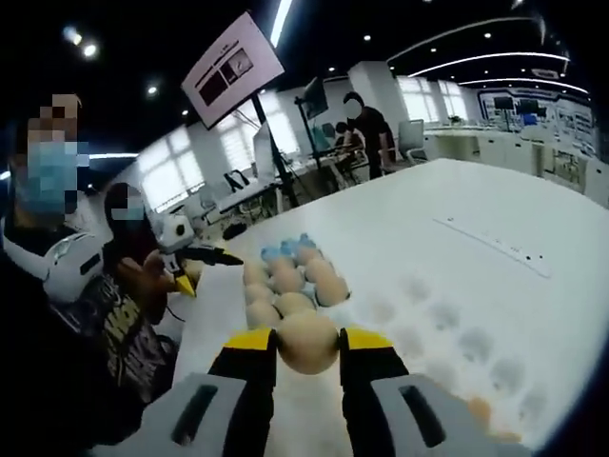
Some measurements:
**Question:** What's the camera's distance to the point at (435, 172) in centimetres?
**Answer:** 67

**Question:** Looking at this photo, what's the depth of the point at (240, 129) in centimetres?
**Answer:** 370

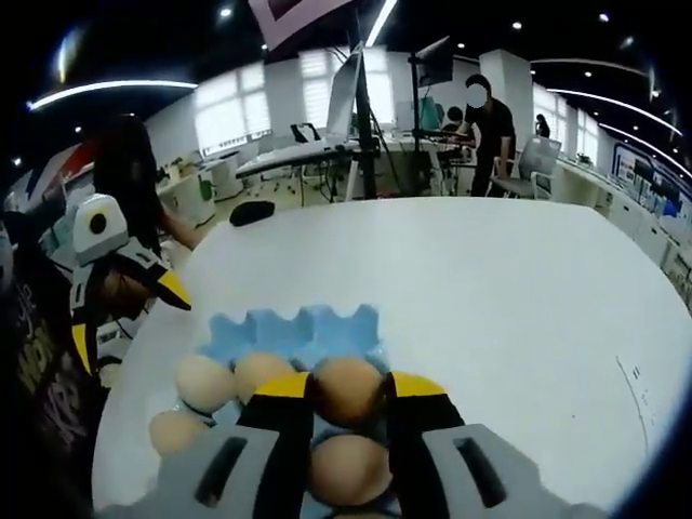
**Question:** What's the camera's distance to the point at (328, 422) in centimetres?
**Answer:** 9

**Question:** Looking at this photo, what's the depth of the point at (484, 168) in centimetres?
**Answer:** 177

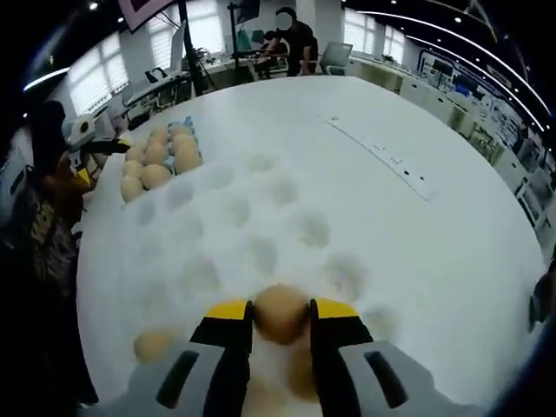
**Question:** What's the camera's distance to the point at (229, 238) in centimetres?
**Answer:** 17

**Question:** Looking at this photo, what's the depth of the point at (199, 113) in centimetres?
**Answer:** 44

